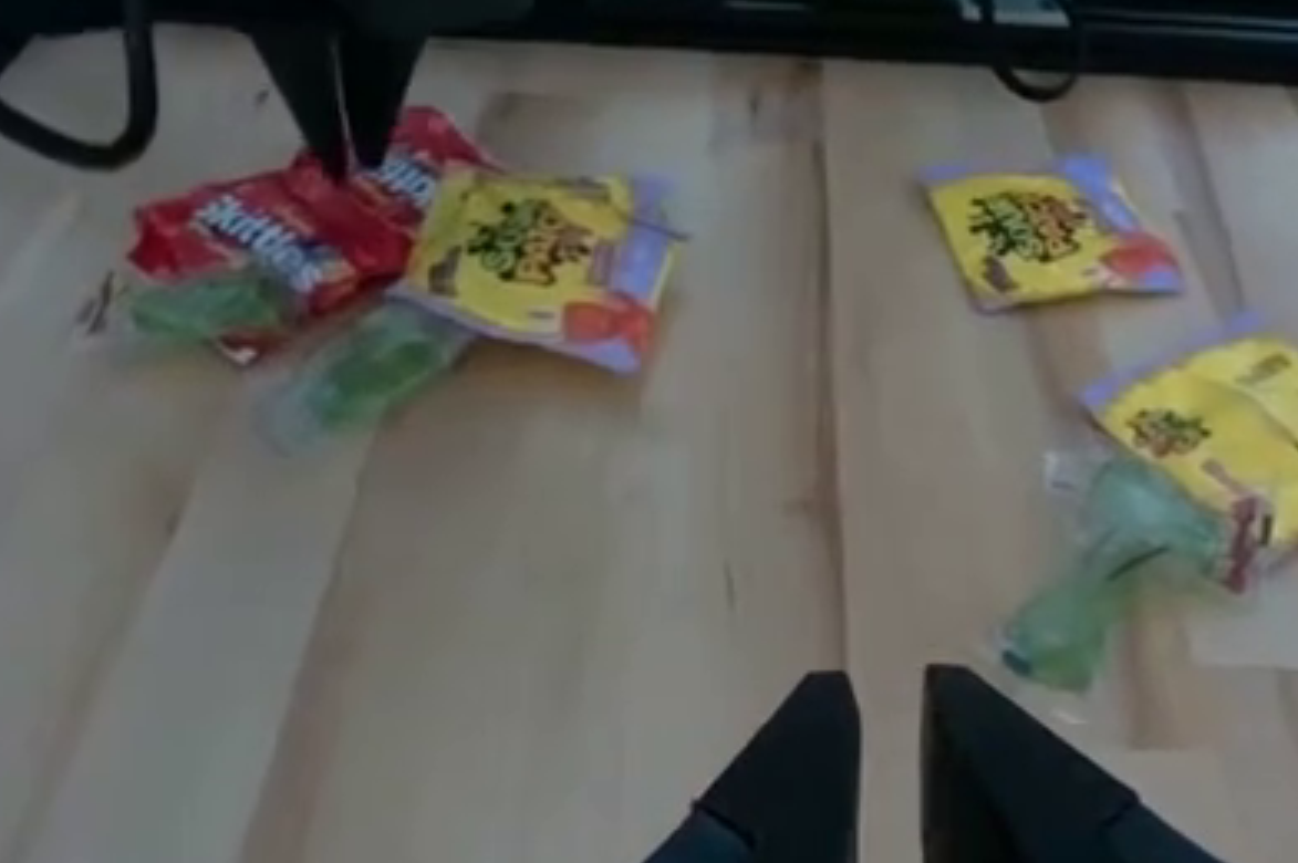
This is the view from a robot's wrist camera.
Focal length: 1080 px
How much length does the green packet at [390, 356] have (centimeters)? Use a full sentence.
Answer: Physically, the green packet at [390, 356] is about 6.2cm in length.
